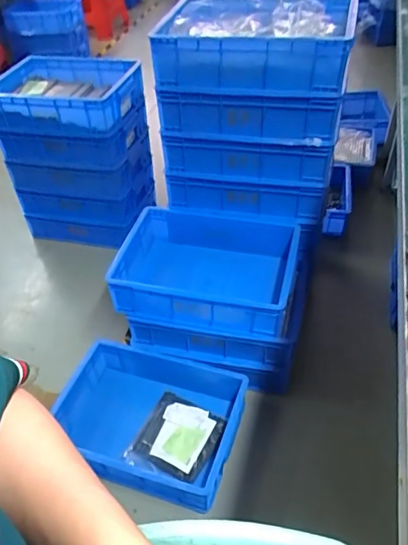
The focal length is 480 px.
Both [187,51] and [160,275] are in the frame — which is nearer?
[187,51]

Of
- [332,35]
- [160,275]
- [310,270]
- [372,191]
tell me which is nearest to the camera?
[332,35]

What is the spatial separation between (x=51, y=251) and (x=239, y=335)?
0.910 meters

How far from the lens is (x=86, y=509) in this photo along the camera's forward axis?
25.0 cm

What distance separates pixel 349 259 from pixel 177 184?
2.044 ft

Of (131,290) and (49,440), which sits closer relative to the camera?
(49,440)

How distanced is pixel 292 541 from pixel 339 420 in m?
0.846

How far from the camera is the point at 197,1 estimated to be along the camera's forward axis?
118.5cm

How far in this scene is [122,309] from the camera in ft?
3.668

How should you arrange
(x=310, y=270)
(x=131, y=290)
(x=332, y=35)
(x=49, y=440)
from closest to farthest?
1. (x=49, y=440)
2. (x=332, y=35)
3. (x=131, y=290)
4. (x=310, y=270)

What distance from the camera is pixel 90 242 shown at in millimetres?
1636

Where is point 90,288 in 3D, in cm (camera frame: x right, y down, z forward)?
(-40.5, 6.0, 169.5)

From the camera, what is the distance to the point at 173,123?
1126 mm

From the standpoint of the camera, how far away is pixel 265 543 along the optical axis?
0.328 m

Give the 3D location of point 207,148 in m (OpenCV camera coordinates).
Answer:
(0.007, -0.286, 1.143)

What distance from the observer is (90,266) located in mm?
1668

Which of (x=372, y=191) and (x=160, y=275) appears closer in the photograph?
(x=160, y=275)

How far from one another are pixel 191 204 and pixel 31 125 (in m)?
0.553

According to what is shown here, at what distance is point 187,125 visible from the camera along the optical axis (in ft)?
3.671

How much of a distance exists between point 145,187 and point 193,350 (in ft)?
2.332

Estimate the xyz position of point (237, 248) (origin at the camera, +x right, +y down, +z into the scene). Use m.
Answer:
(0.087, -0.060, 1.264)

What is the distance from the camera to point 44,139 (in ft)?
4.629

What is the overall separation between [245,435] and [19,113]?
1091mm
